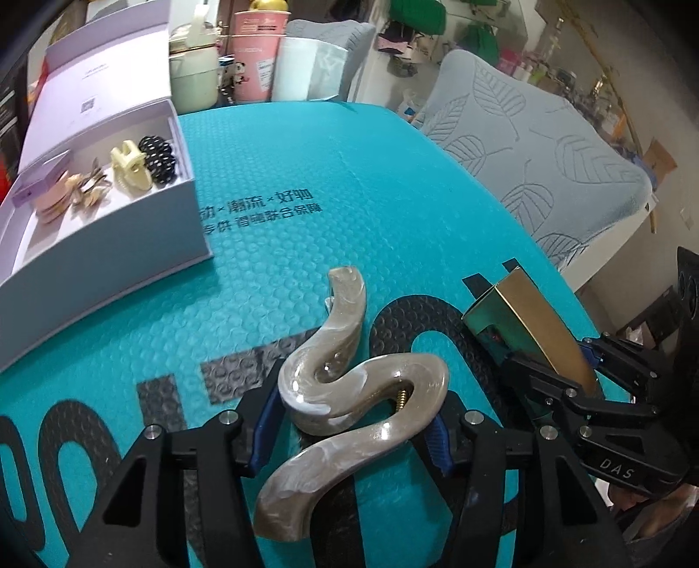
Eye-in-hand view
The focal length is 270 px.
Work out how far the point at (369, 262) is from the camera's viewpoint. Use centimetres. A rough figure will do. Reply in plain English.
The point at (369, 262) has a depth from the camera of 18 cm.

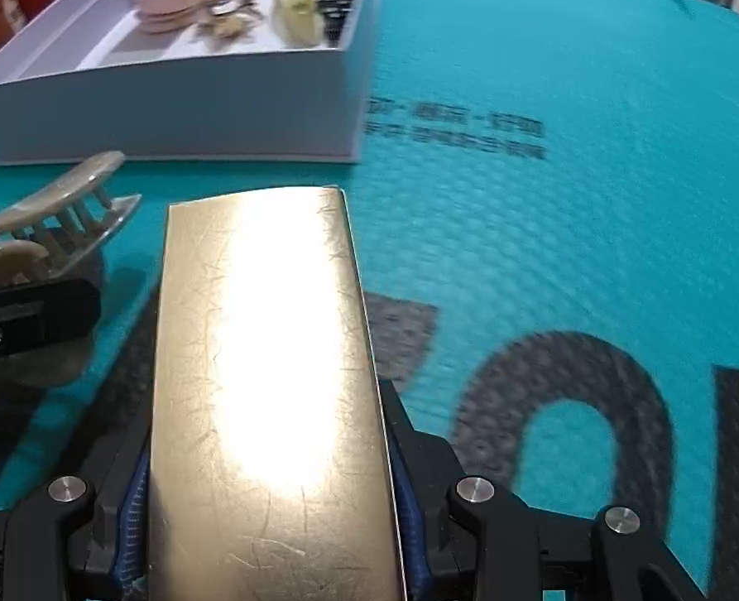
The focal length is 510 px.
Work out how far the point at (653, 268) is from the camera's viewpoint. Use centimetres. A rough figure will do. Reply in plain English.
The point at (653, 268) has a depth from the camera of 19 cm.

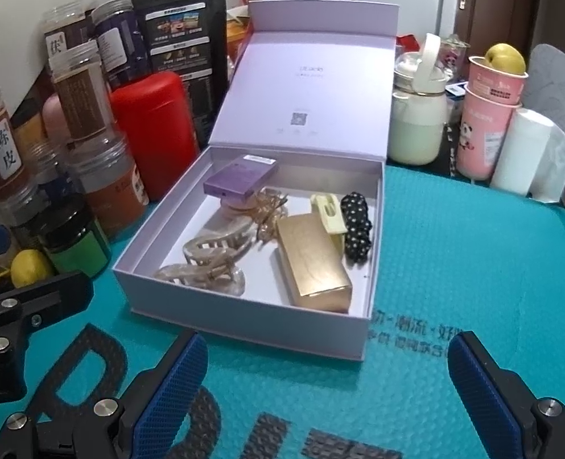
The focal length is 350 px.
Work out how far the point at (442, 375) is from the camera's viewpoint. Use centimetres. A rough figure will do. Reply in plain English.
The point at (442, 375) has a depth from the camera of 25 cm.

